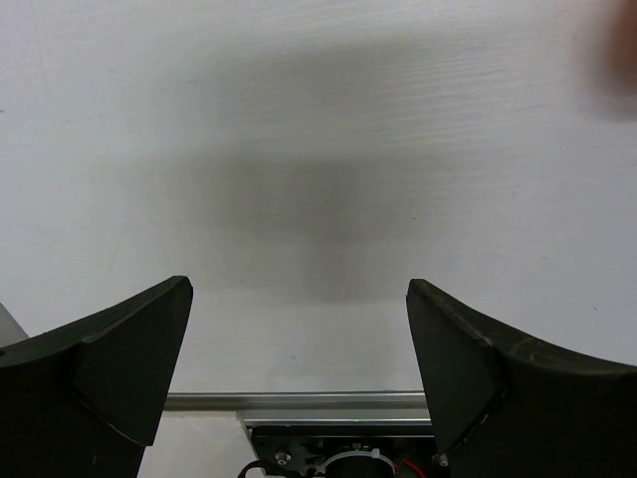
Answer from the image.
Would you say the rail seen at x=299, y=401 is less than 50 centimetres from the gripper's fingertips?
yes
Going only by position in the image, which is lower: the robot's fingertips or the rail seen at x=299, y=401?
the rail seen at x=299, y=401
